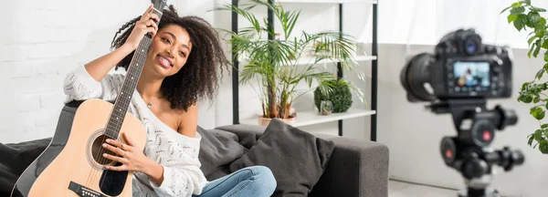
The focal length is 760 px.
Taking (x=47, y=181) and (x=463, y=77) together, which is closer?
(x=463, y=77)

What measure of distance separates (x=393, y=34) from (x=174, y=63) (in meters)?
2.41

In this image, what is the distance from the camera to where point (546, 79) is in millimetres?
3984

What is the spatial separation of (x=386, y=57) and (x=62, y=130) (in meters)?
2.86

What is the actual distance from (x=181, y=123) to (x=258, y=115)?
5.04ft

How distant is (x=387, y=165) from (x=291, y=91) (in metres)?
0.90

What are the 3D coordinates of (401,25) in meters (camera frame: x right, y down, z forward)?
(0.77, -0.45, 4.59)

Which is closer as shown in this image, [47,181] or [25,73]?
[47,181]

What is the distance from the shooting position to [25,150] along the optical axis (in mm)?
2455

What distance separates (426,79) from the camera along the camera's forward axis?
119cm

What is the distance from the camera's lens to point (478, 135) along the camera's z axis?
117cm

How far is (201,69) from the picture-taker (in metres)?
2.59

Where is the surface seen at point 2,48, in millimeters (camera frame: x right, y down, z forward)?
(-1016, -186, 2824)

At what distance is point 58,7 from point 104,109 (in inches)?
41.6

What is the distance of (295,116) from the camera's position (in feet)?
13.3

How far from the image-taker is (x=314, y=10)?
445 cm

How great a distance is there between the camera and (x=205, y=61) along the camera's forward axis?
8.50ft

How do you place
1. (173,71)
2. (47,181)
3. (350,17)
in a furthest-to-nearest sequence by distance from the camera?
(350,17), (173,71), (47,181)

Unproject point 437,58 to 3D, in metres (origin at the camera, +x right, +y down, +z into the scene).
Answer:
(0.26, -0.06, 1.18)

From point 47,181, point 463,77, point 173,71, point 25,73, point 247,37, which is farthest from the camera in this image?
point 247,37

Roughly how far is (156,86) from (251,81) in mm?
1668

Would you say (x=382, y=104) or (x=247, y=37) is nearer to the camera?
(x=247, y=37)

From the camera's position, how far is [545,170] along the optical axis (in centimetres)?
405
